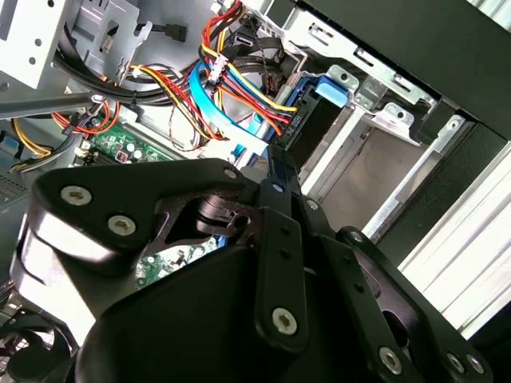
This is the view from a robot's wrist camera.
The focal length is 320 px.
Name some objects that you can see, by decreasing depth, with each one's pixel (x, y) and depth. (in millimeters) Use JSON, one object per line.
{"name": "green circuit board", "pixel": [149, 270], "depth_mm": 374}
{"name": "green circuit board", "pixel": [116, 144], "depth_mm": 326}
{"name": "black cable connector", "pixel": [176, 32], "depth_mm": 300}
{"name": "silver metal bracket", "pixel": [112, 24], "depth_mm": 251}
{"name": "black cable", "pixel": [66, 57], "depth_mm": 217}
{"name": "silver metal bracket", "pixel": [394, 119], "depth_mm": 168}
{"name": "blue flat cable", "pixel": [207, 106], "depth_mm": 166}
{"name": "silver metal bracket", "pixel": [336, 73], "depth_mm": 161}
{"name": "black cable", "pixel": [232, 52], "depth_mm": 159}
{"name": "silver metal bracket", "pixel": [30, 31], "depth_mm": 159}
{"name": "silver metal bracket", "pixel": [302, 27], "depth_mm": 147}

